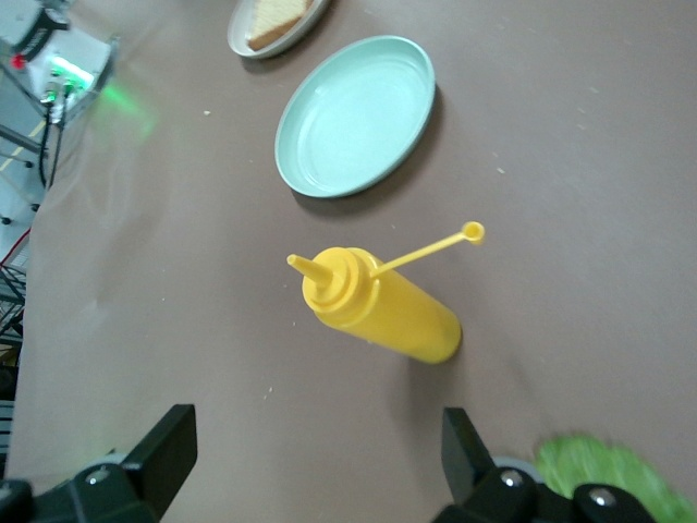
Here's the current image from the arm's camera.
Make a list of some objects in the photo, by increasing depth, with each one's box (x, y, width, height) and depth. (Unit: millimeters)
yellow squeeze bottle: [288, 222, 197, 142], 218 mm
turquoise oval plate: [276, 36, 160, 162], 470 mm
white plate: [228, 0, 102, 59], 668 mm

